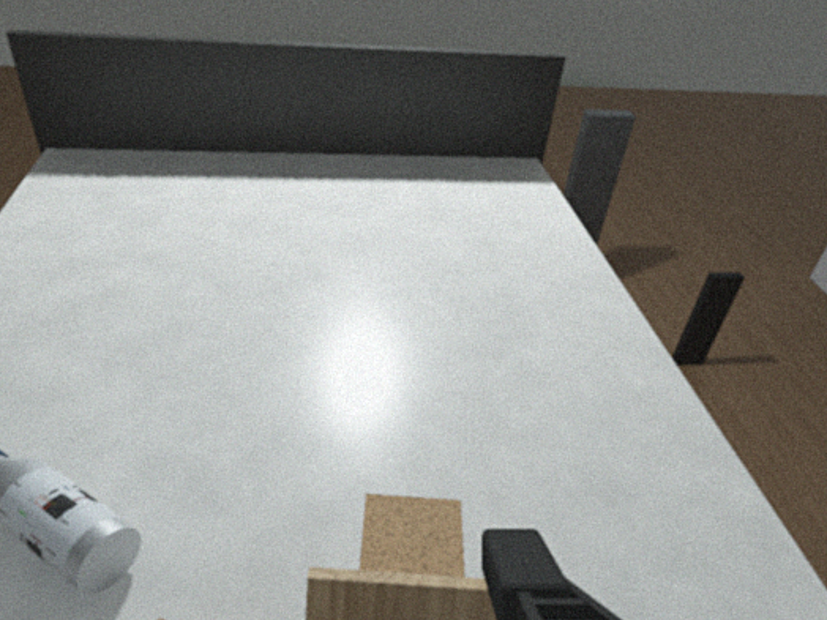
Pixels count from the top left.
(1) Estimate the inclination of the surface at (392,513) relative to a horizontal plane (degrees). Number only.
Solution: 0
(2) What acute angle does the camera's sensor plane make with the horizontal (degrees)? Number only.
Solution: 54
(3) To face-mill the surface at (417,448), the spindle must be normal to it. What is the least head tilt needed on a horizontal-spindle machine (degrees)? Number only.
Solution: 90
